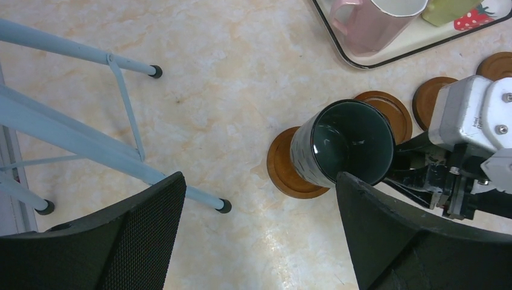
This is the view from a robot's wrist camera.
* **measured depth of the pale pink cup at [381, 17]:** 339 mm
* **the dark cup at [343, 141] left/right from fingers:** 106 mm right
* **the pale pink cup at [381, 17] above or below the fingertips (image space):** above
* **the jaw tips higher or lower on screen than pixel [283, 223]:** higher
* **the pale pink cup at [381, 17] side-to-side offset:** 158 mm right
